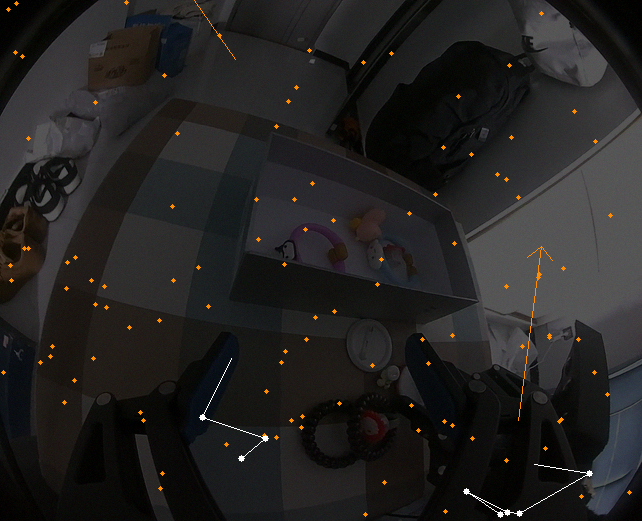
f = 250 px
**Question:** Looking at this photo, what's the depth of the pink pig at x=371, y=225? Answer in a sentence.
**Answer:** The camera is 21.0 cm from the pink pig at x=371, y=225.

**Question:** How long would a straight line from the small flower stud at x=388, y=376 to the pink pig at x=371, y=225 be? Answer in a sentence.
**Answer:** They're about 12.6 cm apart.

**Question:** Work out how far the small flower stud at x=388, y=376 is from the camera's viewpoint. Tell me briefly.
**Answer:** Depth: 17.1 cm.

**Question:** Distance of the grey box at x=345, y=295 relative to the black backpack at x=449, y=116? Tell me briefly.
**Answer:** About 44.0 cm apart.

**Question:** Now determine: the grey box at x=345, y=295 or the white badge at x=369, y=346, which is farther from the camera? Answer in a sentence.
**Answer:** The white badge lies farther out.

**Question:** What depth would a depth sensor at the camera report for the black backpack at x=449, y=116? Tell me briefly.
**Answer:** Depth: 35.3 cm.

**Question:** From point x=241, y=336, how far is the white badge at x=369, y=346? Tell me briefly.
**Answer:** 9.6 cm or so.

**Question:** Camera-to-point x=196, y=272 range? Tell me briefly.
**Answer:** Looks like 14.7 cm.

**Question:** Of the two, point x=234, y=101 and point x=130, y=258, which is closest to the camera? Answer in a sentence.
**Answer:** It looks like point x=130, y=258 is nearer.

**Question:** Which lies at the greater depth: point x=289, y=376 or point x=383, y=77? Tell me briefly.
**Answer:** Point x=383, y=77, by depth.

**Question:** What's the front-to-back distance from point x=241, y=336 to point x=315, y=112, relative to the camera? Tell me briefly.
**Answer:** Roughly 95.4 cm.

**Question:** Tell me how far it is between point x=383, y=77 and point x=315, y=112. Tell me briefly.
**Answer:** roughly 40.6 cm

